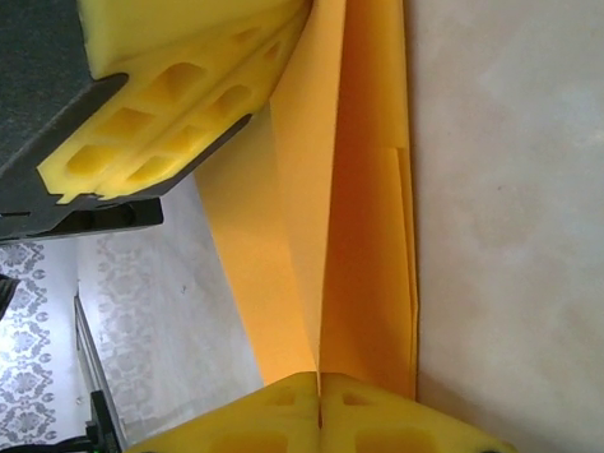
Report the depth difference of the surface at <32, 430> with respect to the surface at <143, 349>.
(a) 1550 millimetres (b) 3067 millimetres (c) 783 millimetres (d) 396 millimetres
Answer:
(d) 396 millimetres
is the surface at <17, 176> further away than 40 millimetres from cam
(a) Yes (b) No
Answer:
(a) Yes
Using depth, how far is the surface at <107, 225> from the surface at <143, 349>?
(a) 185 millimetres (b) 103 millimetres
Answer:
(a) 185 millimetres
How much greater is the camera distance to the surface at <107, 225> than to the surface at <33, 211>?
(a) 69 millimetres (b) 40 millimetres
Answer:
(b) 40 millimetres
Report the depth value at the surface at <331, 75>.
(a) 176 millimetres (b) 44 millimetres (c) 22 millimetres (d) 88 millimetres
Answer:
(d) 88 millimetres
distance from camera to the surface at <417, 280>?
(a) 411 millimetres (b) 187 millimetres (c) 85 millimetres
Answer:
(c) 85 millimetres
